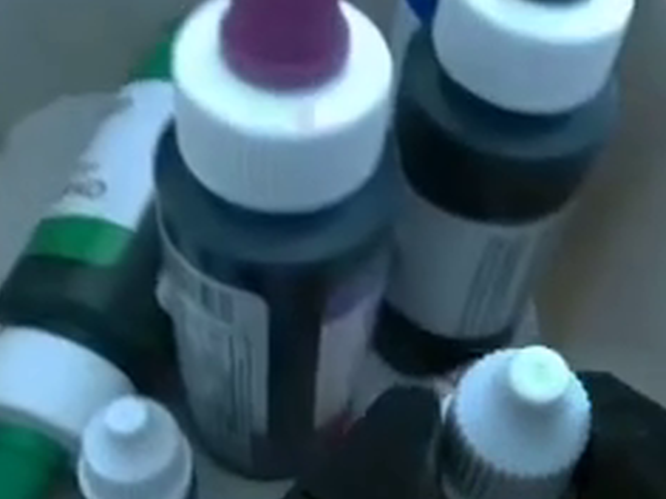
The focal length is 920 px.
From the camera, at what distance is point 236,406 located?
0.155 metres

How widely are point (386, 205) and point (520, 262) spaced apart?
38 millimetres

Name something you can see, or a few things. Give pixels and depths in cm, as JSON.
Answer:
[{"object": "small white-capped bottle", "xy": [503, 480], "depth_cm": 9.1}]

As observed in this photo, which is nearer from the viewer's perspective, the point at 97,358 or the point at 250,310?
the point at 250,310

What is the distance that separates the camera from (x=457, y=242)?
0.504 feet

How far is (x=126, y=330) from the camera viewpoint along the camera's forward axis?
0.165m

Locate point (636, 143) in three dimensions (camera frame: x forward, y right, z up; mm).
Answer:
(164, 55, 19)

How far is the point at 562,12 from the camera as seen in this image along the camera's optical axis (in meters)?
0.123

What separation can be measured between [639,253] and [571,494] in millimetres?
78

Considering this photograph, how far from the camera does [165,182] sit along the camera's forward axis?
12.5 cm

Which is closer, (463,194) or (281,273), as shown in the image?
(281,273)

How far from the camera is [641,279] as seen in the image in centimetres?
16.2

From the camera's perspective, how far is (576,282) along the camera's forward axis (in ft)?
0.613

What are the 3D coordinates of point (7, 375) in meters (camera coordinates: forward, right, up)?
(0.158, -0.053, -0.021)

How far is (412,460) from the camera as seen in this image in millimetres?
81

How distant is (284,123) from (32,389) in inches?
2.96

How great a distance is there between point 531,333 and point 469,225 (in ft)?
0.193

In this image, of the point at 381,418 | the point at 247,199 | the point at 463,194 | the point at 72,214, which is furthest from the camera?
the point at 72,214
